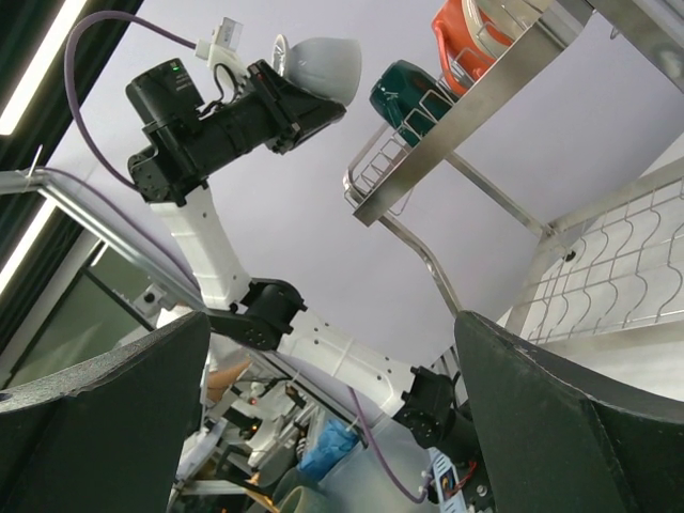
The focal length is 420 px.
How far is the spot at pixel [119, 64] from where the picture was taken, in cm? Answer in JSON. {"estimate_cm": 83.2}
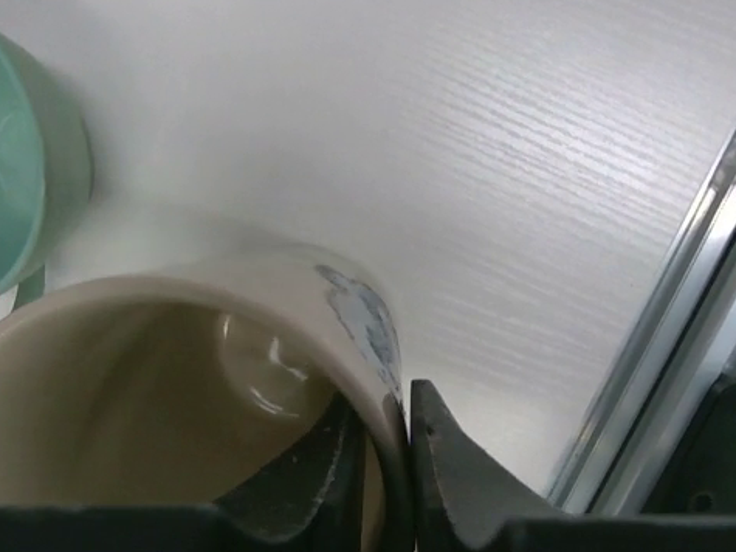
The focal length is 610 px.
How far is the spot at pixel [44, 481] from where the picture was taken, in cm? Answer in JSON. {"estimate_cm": 13.4}
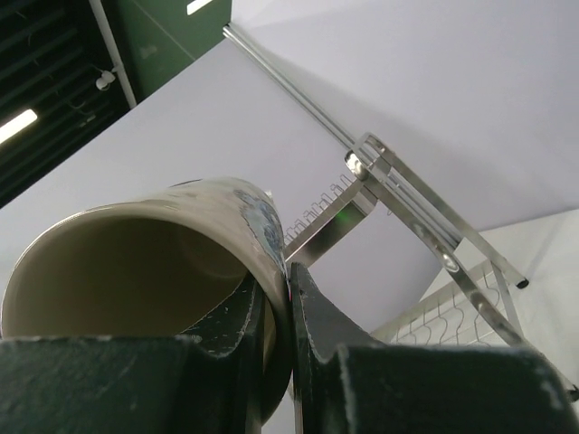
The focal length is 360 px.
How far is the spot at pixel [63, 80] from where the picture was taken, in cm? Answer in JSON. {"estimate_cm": 213.7}
